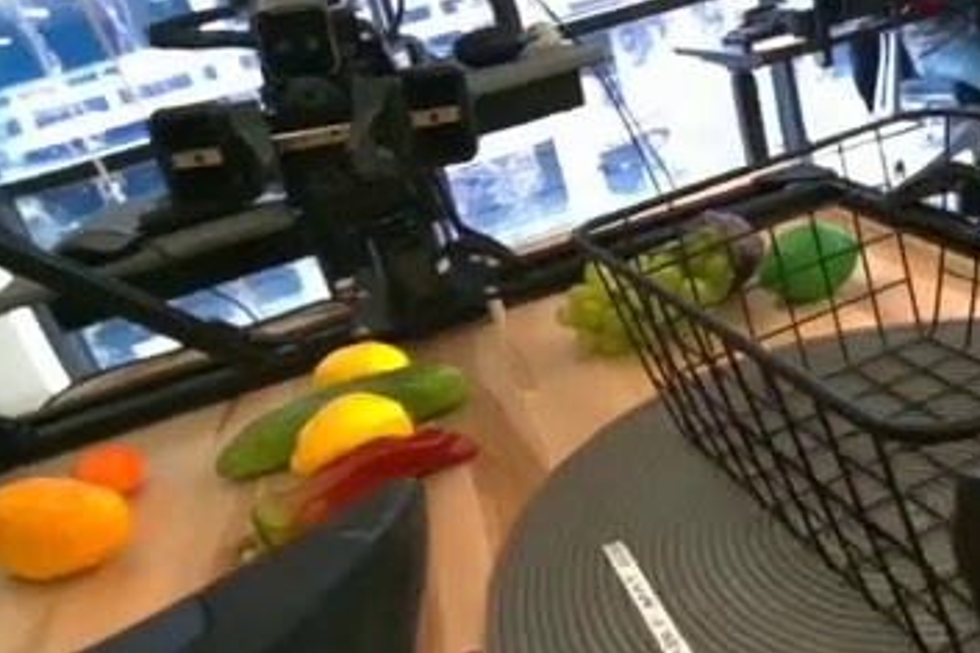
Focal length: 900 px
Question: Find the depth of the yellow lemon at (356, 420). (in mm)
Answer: 522 millimetres.

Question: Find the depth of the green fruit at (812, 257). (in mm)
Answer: 598 millimetres.

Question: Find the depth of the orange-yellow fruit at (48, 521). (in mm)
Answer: 499 millimetres.

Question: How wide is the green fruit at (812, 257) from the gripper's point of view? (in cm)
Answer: 5.7 centimetres.

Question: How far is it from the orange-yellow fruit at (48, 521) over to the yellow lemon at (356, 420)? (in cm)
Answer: 17.7 centimetres.

